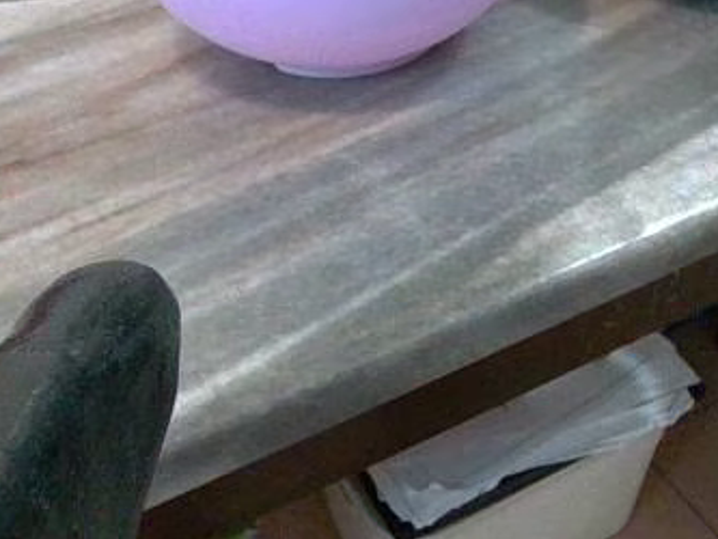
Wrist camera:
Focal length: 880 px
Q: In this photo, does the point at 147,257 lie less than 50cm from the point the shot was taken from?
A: Yes
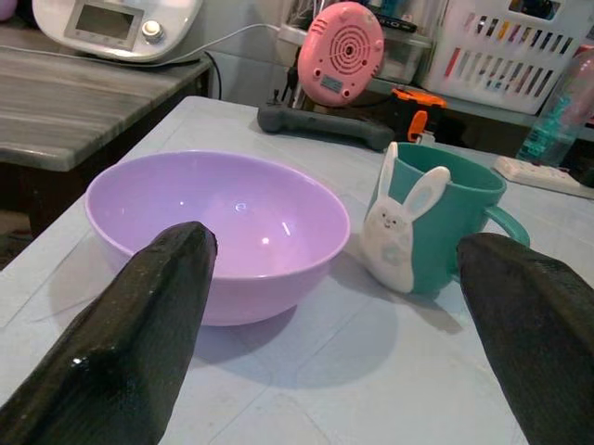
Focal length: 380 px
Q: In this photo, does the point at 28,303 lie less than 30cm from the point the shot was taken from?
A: Yes
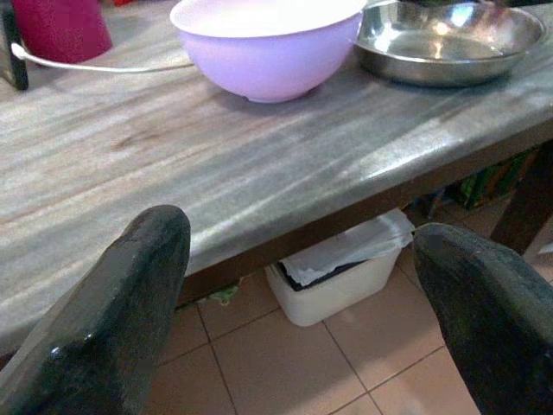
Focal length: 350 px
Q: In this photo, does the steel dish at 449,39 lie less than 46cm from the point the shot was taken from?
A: Yes
